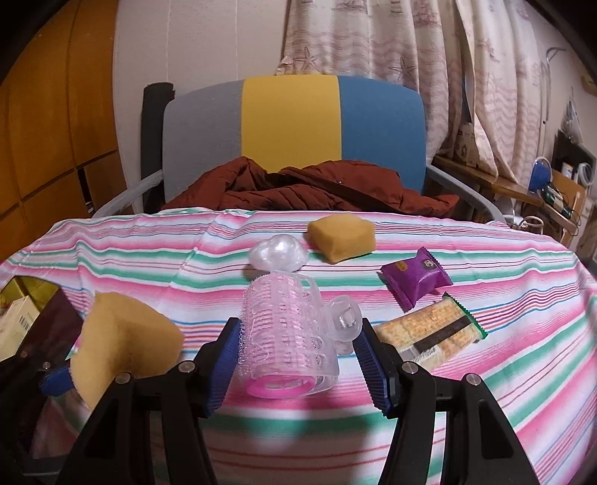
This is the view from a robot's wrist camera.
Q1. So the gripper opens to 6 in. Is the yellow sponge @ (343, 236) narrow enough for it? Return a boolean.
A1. True

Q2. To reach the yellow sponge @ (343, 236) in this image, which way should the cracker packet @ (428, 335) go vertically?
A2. Up

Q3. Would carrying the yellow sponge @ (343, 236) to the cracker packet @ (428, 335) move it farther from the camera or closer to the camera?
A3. Closer

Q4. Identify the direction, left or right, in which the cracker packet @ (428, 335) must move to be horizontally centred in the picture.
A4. Left

